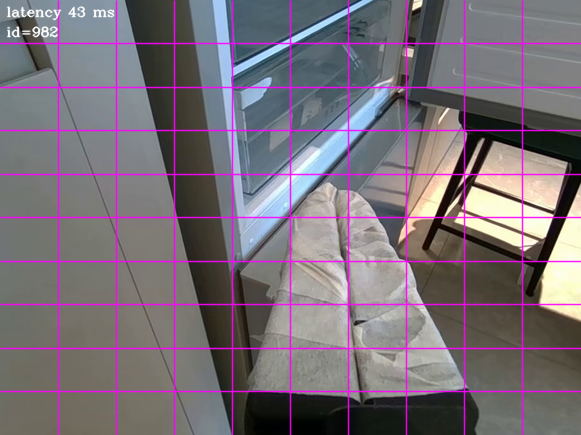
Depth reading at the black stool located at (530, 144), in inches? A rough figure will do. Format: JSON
{"result_in": 46}
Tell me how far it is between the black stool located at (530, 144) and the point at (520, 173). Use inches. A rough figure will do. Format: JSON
{"result_in": 35}
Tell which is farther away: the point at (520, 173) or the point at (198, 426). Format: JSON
{"result": "point at (520, 173)"}
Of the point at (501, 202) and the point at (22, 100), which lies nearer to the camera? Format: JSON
{"result": "point at (22, 100)"}
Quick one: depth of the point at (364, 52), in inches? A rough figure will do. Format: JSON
{"result_in": 28}
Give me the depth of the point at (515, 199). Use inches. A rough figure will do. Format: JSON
{"result_in": 65}
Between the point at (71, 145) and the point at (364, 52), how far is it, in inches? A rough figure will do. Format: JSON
{"result_in": 21}
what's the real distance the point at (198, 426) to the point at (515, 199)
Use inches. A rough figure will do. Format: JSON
{"result_in": 59}
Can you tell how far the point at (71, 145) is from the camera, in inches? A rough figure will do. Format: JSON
{"result_in": 12}
